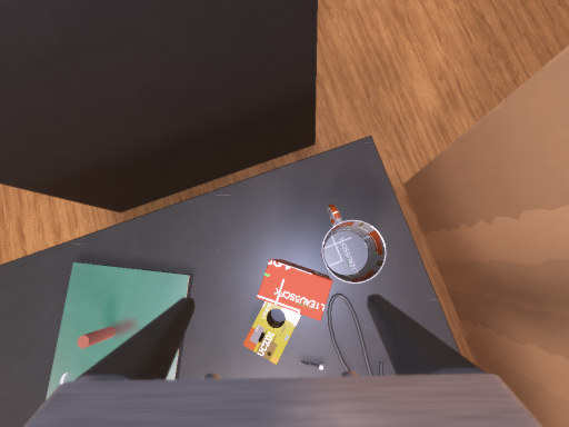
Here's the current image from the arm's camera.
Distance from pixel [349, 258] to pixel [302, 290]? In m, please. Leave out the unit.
0.141
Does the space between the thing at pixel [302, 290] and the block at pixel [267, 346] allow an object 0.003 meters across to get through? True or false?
True.
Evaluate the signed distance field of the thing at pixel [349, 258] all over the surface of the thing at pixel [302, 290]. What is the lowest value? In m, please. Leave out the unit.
0.005
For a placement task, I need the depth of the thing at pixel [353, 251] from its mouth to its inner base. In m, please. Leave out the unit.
0.087
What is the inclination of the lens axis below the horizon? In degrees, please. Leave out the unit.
80
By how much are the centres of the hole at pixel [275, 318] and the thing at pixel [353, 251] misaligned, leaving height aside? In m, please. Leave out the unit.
0.132
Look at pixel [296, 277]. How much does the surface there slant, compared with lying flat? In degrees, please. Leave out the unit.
0
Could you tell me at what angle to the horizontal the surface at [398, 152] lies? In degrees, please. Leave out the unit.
0
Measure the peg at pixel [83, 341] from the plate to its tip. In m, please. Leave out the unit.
0.054
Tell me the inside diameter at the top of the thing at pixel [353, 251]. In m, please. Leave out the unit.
0.073
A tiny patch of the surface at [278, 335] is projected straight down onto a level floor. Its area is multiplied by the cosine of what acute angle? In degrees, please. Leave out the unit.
0
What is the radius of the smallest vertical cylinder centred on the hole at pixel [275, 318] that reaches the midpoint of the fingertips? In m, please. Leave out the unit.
0.069
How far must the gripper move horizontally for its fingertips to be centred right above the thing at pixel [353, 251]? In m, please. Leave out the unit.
0.069
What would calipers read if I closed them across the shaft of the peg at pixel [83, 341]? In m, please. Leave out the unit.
0.017
